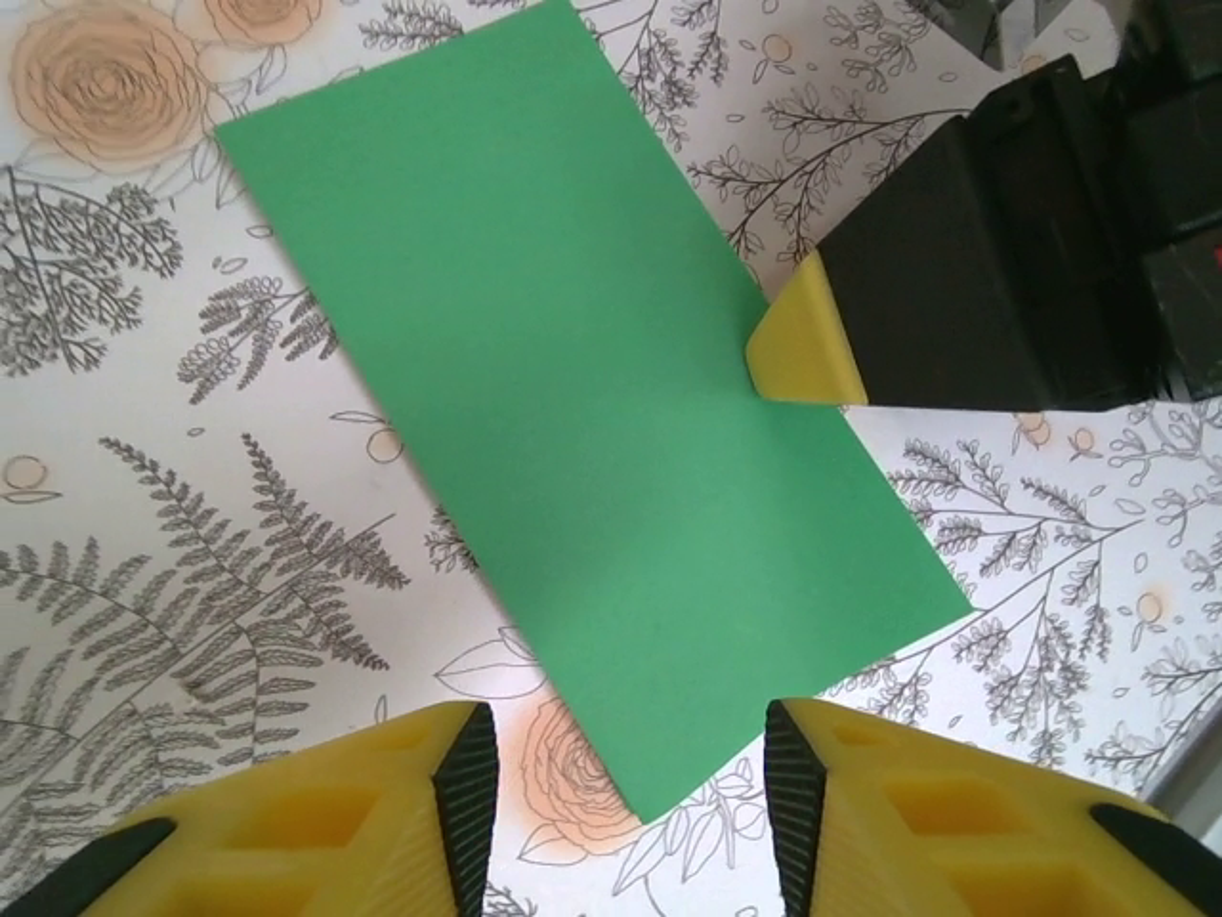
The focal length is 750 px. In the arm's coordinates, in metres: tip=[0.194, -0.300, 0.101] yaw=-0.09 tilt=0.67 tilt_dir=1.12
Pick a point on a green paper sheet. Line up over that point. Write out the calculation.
Green paper sheet: pixel (701, 554)
Spot straight below the gripper: (530, 664)
Error right in the image ≈ 0.042 m
Error up in the image ≈ 0.025 m
Image right, in the arm's axes = (cos(yaw), sin(yaw)) = (cos(-0.09), sin(-0.09)) = (0.996, -0.090)
Image up, in the arm's axes = (-sin(yaw), cos(yaw)) = (0.090, 0.996)
Move = error right × image right + error up × image up = 0.042 × (0.996, -0.090) + 0.025 × (0.090, 0.996) = (0.044, 0.021) m
Target = tip + move = (0.194, -0.300) + (0.044, 0.021) = (0.238, -0.279) m
Length of the move = √(0.044² + 0.021²) = 0.049 m
Already lined up (within 0.02 m)? 0.049 ≥ 0.02, so no
